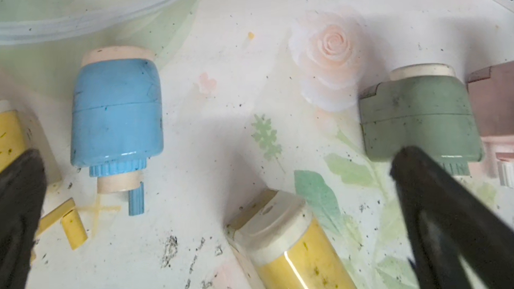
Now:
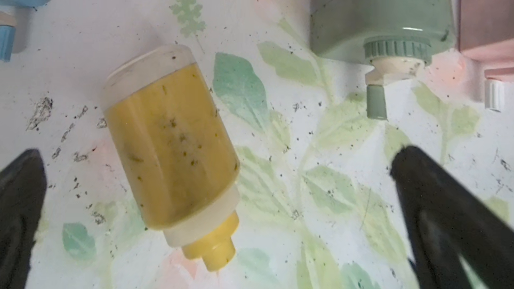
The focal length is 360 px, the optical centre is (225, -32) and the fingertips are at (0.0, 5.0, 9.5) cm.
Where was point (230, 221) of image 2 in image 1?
out of view
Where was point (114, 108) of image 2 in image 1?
[269, 265]
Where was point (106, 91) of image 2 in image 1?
[261, 251]
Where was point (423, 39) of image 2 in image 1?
[463, 161]
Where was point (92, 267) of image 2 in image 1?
out of view
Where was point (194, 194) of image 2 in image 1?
out of view
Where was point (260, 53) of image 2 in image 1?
[327, 165]
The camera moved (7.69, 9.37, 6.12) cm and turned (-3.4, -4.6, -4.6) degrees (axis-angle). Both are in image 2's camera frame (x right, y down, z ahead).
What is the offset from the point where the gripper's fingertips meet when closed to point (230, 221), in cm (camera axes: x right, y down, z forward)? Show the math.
In image 1: out of view, so can't triangulate
Depth: about 14.9 cm
Right of the camera: about 0.2 cm
Down from the camera: about 9.8 cm
Offset = (right, down, depth) - fingertips = (0.2, 9.8, 14.9) - (0.0, 5.0, 9.5) = (0.2, 4.8, 5.4) cm
Between the fingers? no
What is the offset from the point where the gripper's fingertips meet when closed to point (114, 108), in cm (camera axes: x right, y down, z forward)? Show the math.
In image 1: (269, 265)
Lens distortion: small
Corrected for the turn = (269, 265) rotated by (3.4, 4.6, 4.6) degrees = (274, 237)
Parallax in x = 274 - 114 = 160 px
Pixels from centre = 274 - 225 = 49 px
Depth = (focal length * move right - pixels from centre * move ahead) / parallax = (360 * 7.69 - 49 * 6.12) / 160 = (2768.4 - 299.88) / 160 = 2468.52 / 160 = 15.4 cm
Right of the camera: about -4.8 cm
Down from the camera: about 5.6 cm
Offset = (right, down, depth) - fingertips = (-4.8, 5.6, 15.4) - (0.0, 5.0, 9.5) = (-4.8, 0.6, 5.9) cm
Between the fingers? no
